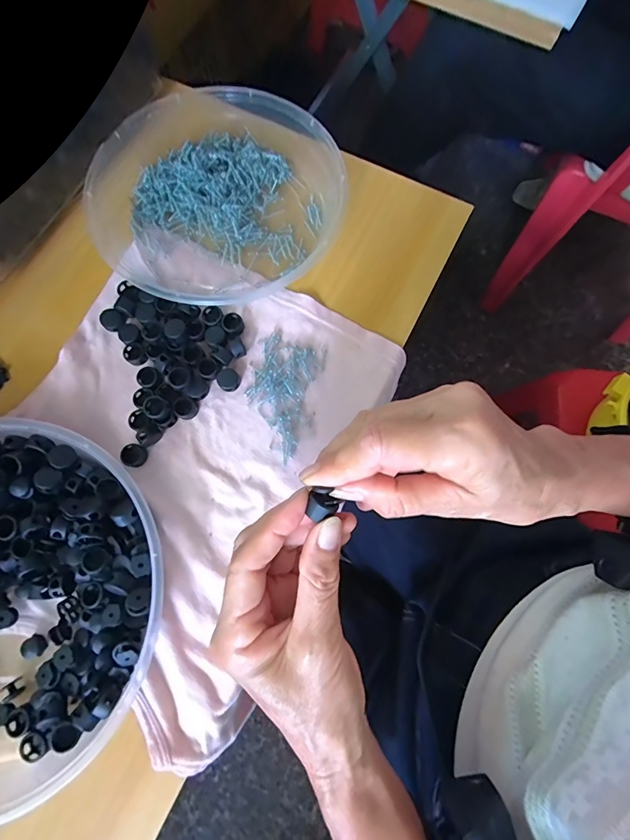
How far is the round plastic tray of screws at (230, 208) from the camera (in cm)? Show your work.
Opposite edges: (82, 196), (346, 195)
Actual size ≈ 23.0 cm
Size in pixels = √((346 − 82)² + (196 − 195)²) = 264 px
Focal length ≈ 400 px
Depth = focal length × actual size / size in pixels = 400 × 23.0 / 264 = 34.8 cm
